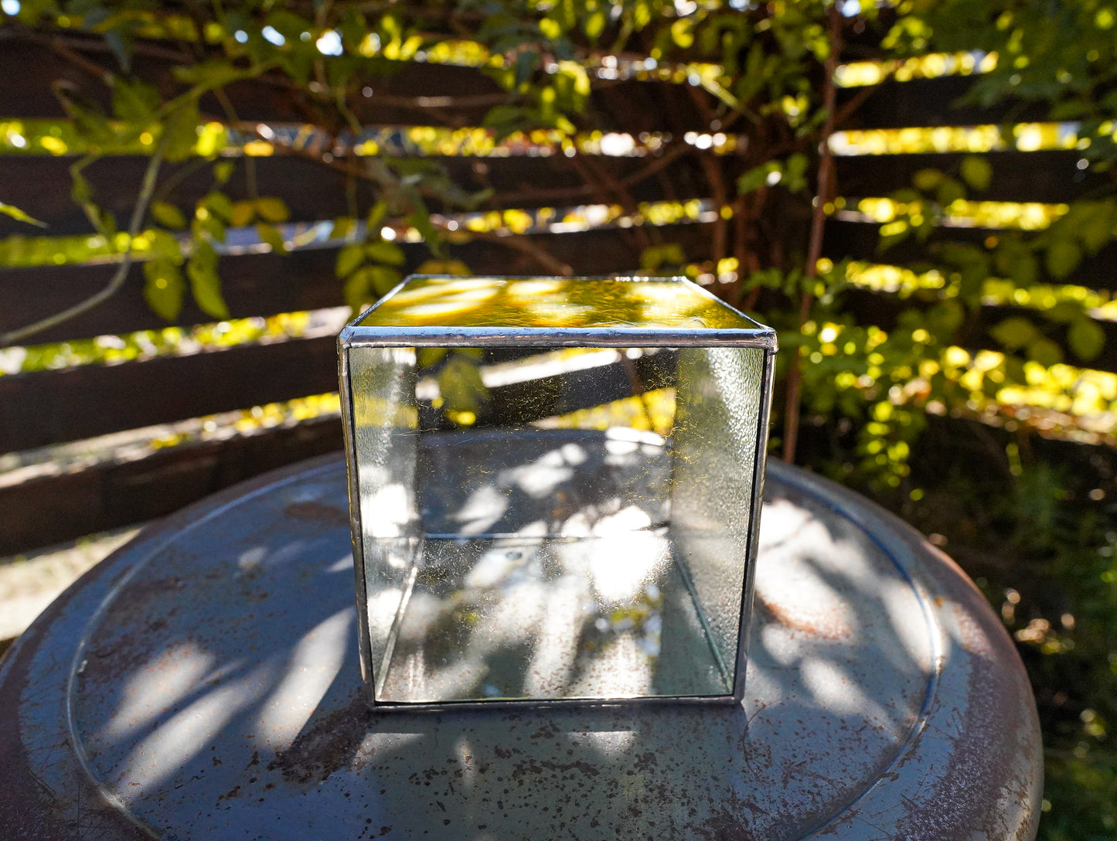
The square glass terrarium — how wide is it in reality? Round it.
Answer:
About 0.18 meters
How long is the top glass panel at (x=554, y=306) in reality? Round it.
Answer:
About 0.17 meters
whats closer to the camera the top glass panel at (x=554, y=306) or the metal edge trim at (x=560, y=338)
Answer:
The metal edge trim
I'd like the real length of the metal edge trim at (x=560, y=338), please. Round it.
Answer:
About 0.15 meters
